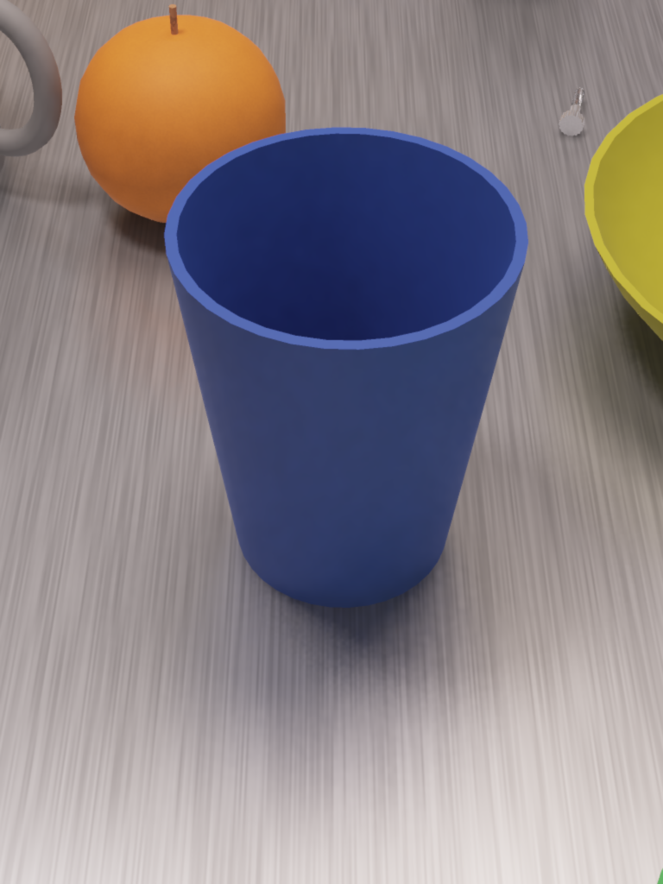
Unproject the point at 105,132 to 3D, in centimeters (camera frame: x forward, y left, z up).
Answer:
(51.0, 7.7, 10.6)

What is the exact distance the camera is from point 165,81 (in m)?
0.501

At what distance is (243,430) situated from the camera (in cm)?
37.6

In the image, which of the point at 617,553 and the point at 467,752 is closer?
the point at 467,752

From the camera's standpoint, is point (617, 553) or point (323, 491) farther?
point (617, 553)

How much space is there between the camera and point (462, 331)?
0.346 metres

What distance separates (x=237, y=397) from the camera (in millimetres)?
366

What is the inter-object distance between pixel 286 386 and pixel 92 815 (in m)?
0.121

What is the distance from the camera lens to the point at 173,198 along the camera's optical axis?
517 millimetres

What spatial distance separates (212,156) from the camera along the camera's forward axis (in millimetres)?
508

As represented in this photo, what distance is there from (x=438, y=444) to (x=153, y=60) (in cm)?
20.1

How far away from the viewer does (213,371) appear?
1.206 ft

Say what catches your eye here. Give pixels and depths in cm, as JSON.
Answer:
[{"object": "cup", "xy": [344, 414], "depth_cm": 35.6}]

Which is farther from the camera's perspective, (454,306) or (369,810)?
(454,306)

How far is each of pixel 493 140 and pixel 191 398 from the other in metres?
0.185

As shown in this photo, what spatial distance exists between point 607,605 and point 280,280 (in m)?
0.131

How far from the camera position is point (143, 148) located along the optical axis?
0.505m

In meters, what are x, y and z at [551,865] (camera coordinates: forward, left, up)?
(0.368, -0.054, -0.104)
